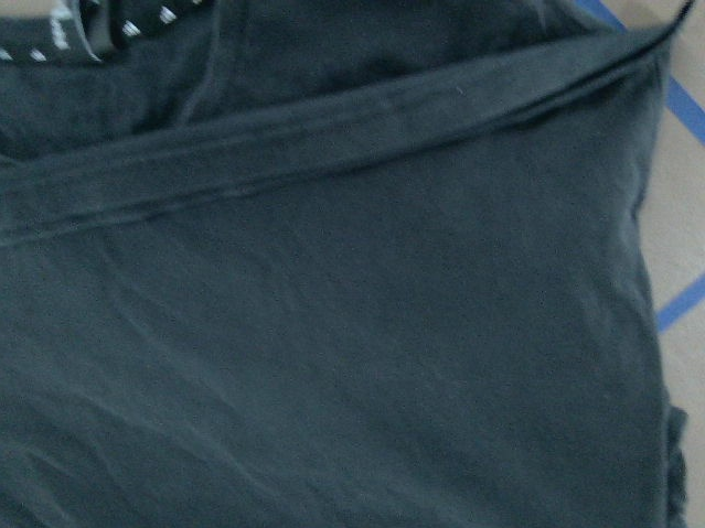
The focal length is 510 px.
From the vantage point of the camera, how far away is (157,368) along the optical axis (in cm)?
30.1

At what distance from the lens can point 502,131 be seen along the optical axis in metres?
0.245

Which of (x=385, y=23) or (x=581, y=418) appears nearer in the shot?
(x=385, y=23)

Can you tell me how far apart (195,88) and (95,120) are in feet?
0.196

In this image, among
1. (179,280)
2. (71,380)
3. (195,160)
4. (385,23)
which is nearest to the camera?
(385,23)

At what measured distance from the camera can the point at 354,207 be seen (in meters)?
0.264

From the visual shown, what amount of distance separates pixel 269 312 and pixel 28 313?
15.1 centimetres

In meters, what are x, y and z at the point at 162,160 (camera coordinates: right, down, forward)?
(-0.099, -0.054, 0.267)

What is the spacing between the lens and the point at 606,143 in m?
0.241

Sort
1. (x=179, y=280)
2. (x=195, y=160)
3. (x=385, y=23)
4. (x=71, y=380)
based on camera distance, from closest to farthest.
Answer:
(x=385, y=23) → (x=195, y=160) → (x=179, y=280) → (x=71, y=380)

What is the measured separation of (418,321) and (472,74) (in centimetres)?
12.6

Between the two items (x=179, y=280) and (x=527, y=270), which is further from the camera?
(x=179, y=280)

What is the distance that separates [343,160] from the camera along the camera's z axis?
254mm

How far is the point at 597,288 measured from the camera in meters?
0.258

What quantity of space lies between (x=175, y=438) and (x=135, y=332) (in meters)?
0.071

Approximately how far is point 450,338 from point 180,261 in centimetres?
15.4

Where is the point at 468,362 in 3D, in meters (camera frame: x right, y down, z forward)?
(0.062, 0.053, 0.275)

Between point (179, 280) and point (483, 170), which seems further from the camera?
point (179, 280)

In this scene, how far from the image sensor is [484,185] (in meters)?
0.252

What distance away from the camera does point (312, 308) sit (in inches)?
11.01

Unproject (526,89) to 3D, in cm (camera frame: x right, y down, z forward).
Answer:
(7.9, -7.9, 23.1)

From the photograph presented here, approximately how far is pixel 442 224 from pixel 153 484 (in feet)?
0.803

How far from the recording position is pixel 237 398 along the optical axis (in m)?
0.298
